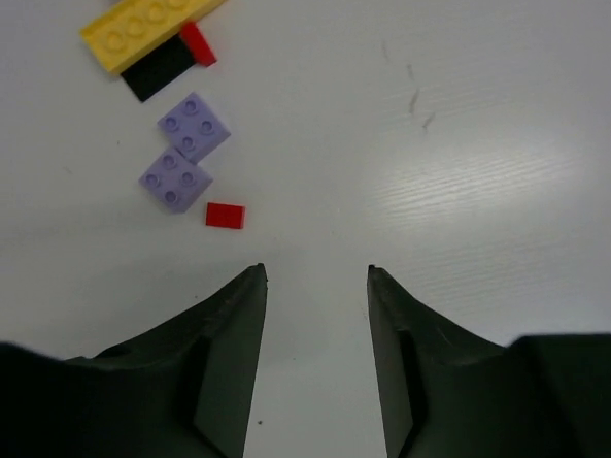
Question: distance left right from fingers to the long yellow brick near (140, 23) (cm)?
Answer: Just about 11.6 cm to the left.

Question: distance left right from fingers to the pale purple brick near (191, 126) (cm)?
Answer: Just about 8.3 cm to the left.

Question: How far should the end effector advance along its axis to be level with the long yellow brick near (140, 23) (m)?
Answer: 0.184 m or so.

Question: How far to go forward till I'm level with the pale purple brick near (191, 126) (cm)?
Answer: Roughly 13.2 cm ahead of the tips.

